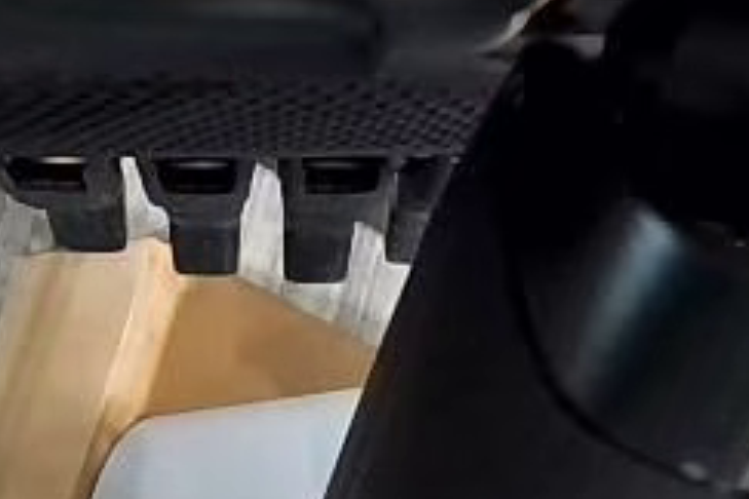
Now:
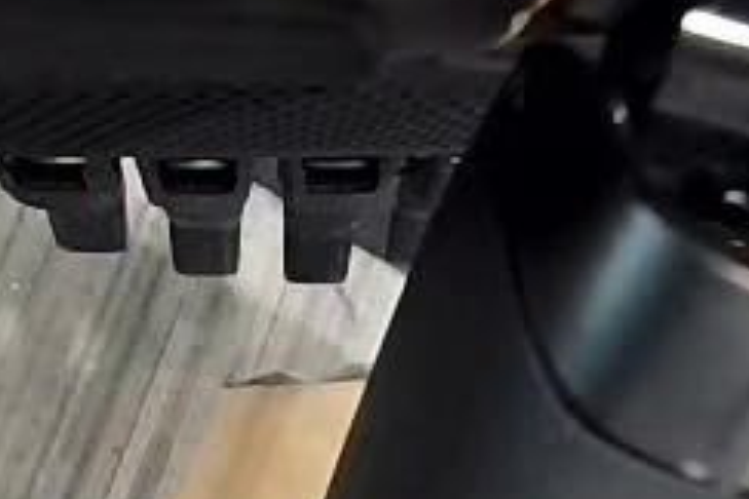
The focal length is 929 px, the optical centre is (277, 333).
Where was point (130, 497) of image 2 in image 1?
out of view
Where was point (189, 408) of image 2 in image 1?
out of view
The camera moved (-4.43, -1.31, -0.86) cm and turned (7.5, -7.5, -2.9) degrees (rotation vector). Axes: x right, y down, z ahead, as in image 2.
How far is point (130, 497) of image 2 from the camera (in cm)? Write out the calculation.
Match in image 1: out of view, so can't triangulate
Depth by eye ≈ 56.6 cm
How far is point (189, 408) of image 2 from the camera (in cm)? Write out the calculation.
Match in image 1: out of view, so can't triangulate
Depth by eye ≈ 58.6 cm
